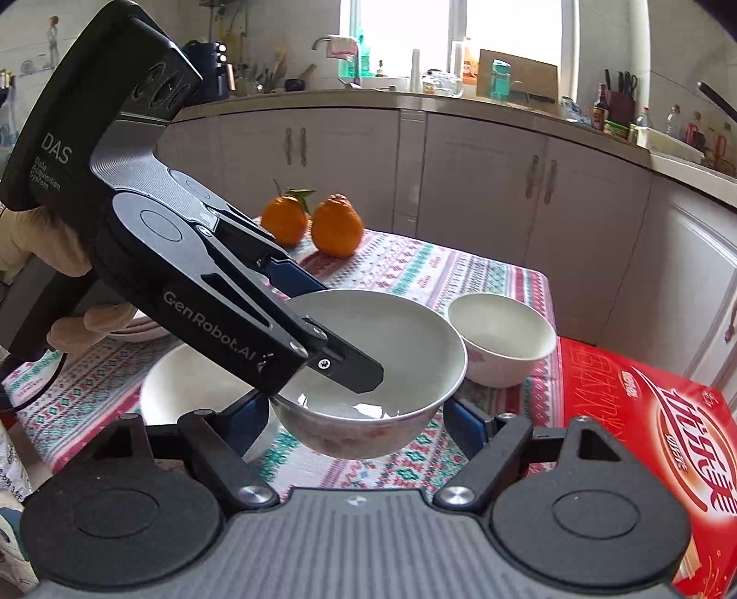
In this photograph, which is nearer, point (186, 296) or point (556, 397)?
point (186, 296)

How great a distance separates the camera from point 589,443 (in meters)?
0.074

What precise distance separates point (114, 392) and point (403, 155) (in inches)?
40.00

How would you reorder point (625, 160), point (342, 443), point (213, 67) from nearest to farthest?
point (342, 443) → point (625, 160) → point (213, 67)

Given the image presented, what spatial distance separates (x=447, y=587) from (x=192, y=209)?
0.153 metres

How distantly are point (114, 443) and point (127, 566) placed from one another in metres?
0.046

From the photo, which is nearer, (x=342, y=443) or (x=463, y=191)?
(x=342, y=443)

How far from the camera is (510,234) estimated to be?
1007mm

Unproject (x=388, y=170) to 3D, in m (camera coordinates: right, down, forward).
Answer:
(0.101, -0.477, 1.049)

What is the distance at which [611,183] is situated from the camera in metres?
0.775

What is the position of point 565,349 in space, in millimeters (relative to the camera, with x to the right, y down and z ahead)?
(254, 40, 365)

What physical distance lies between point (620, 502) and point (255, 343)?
0.100 m

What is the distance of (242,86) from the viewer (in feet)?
4.146

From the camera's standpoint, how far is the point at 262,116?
1.077 metres

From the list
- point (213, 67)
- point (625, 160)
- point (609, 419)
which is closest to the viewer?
point (609, 419)

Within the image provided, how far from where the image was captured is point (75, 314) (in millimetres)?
121

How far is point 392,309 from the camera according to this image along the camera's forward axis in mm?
186

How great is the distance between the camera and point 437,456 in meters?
0.241

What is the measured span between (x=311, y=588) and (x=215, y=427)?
0.069 metres

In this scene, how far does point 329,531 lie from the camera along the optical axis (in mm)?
48

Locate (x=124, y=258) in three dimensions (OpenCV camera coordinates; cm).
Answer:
(-6.5, -1.6, 7.9)

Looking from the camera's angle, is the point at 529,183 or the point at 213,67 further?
the point at 213,67

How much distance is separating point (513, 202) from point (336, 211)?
73.0 centimetres
